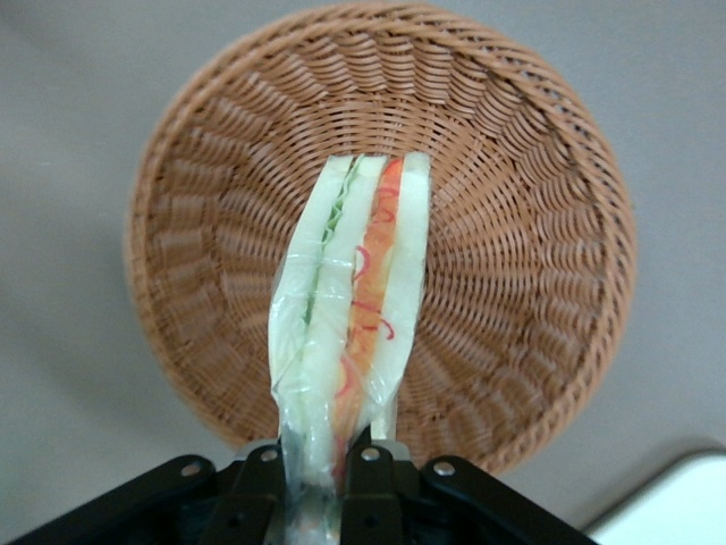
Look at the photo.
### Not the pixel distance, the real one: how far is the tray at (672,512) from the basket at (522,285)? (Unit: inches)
8.6

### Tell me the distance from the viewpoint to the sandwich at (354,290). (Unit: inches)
5.8

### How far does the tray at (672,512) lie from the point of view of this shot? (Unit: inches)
12.9

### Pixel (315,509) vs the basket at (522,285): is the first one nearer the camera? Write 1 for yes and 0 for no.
1

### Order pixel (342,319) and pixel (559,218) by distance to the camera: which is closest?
pixel (342,319)

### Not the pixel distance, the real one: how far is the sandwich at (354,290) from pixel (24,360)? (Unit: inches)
14.1

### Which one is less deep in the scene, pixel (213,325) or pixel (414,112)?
pixel (414,112)

